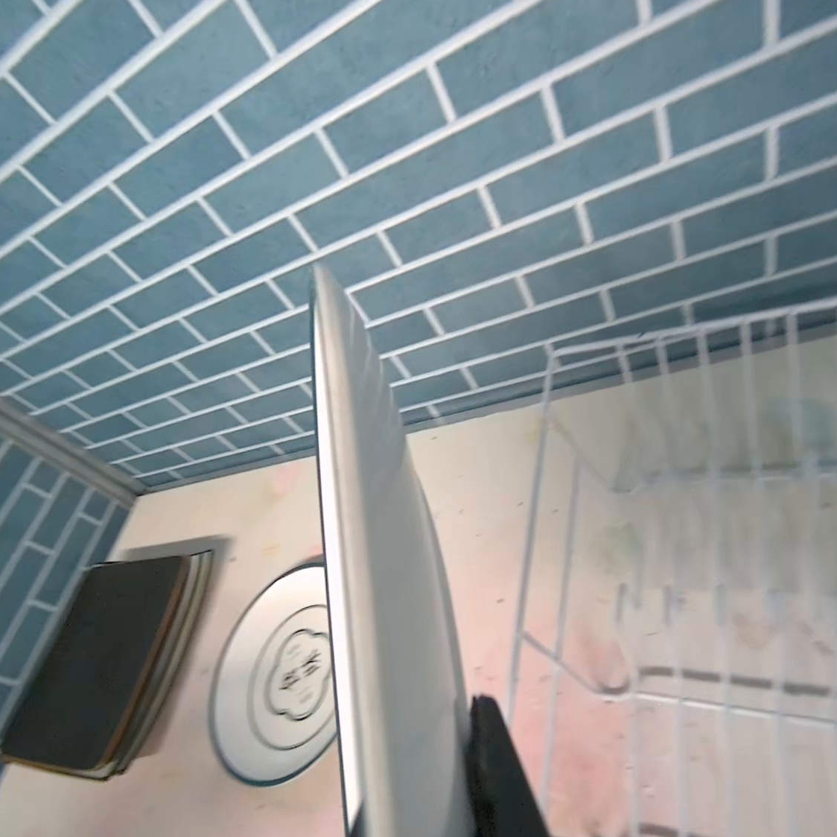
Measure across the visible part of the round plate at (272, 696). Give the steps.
Real span: about 17.8 cm
Edge pixels: (262, 591), (277, 782)
Span in pixels = sqrt((277 - 262)^2 + (782 - 591)^2) = 192 px
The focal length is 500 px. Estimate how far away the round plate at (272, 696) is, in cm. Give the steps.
Depth = focal length * real span / span in pixels = 500 * 17.8 / 192 = 46.4 cm
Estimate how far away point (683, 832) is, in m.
0.289
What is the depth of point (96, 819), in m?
0.500
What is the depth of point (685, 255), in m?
0.408
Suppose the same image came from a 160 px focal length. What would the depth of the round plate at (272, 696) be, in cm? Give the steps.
Depth = focal length * real span / span in pixels = 160 * 17.8 / 192 = 14.8 cm
